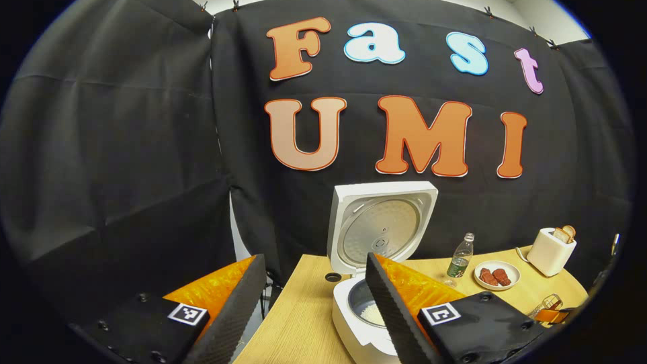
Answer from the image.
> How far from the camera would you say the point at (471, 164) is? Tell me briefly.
About 67.0 cm.
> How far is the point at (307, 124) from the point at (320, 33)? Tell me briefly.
45.3 cm
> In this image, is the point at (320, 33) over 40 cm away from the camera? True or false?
True.
